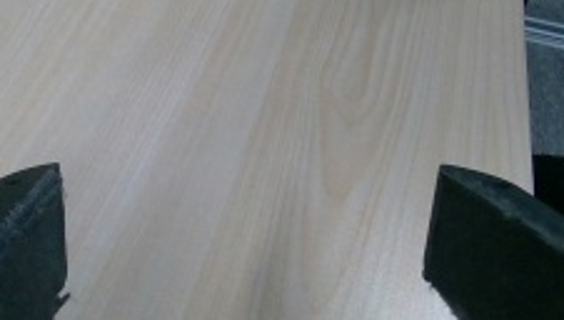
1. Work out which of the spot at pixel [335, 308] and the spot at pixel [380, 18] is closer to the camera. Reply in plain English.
Between the spot at pixel [380, 18] and the spot at pixel [335, 308], the nearer to the camera turns out to be the spot at pixel [335, 308].
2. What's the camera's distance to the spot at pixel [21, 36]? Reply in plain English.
From the lens, the spot at pixel [21, 36] is about 23 cm away.
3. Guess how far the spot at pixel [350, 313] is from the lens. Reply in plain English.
Measured from the camera, the spot at pixel [350, 313] is 18 cm away.
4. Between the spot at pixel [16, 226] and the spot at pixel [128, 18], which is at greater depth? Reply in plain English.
From the camera's viewpoint, the farther of the spot at pixel [16, 226] and the spot at pixel [128, 18] is the spot at pixel [128, 18].
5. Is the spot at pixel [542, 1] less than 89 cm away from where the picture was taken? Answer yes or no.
no
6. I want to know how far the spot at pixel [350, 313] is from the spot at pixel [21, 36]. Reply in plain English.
A straight line from the spot at pixel [350, 313] to the spot at pixel [21, 36] would be 18 cm long.
